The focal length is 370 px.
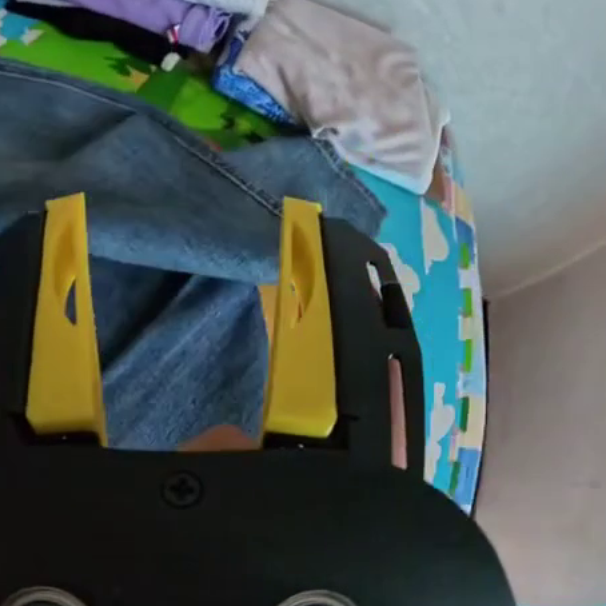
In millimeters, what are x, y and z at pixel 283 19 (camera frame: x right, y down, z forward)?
(-3, -455, 503)

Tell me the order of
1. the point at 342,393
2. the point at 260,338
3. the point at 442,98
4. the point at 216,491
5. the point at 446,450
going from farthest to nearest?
the point at 442,98, the point at 446,450, the point at 260,338, the point at 342,393, the point at 216,491

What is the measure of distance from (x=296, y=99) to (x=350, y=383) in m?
0.46

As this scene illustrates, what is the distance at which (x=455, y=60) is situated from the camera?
695mm

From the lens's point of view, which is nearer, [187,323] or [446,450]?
[187,323]

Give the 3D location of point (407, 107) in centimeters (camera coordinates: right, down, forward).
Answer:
(17.8, -28.5, 53.2)

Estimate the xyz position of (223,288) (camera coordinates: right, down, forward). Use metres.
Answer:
(-0.069, -0.011, 0.327)

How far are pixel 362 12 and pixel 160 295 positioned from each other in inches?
27.19

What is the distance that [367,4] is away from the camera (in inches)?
23.67

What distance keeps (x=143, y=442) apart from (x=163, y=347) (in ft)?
0.26

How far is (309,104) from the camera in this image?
1.452 feet

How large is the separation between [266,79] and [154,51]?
165 millimetres

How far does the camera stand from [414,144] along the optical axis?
51.6cm

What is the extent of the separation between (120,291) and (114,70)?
1.051ft

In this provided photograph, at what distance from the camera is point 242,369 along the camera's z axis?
1.046 feet

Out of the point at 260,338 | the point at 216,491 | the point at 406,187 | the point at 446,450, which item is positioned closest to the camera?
the point at 216,491

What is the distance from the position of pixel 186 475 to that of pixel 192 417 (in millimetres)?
261

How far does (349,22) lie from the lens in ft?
1.91

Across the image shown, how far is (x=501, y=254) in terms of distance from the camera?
1.32 metres

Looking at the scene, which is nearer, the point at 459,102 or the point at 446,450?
the point at 446,450

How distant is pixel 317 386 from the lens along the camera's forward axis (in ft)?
0.25

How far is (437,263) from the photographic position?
22.24 inches

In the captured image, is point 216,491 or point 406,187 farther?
point 406,187
